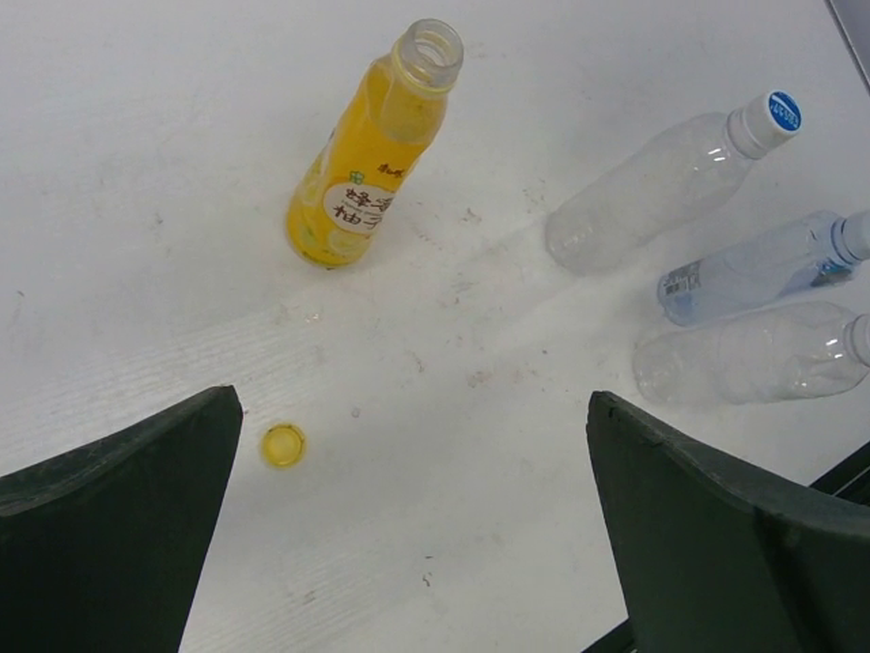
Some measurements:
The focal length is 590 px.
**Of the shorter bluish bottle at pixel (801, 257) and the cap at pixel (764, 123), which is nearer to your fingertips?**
the cap

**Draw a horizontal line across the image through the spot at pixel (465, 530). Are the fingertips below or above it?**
above

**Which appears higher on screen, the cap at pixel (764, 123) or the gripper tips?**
the cap at pixel (764, 123)

